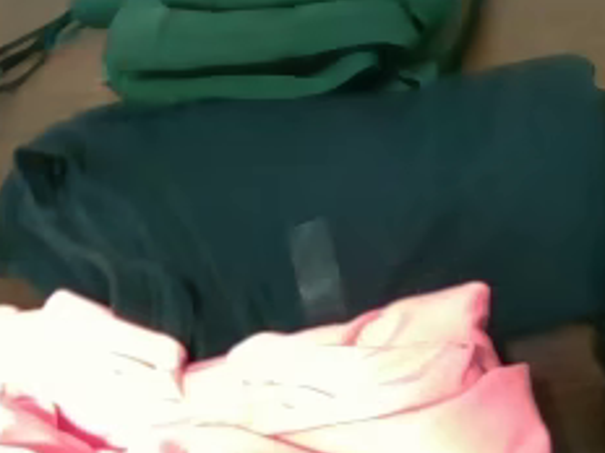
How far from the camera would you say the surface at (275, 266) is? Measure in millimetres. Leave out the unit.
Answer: 253
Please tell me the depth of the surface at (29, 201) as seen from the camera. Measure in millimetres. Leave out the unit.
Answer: 286
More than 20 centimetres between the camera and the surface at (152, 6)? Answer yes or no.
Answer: yes
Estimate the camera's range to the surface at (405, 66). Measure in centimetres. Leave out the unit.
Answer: 30.8
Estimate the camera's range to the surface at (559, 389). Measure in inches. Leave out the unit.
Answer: 9.9
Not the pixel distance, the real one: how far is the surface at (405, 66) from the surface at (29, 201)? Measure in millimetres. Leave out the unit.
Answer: 138
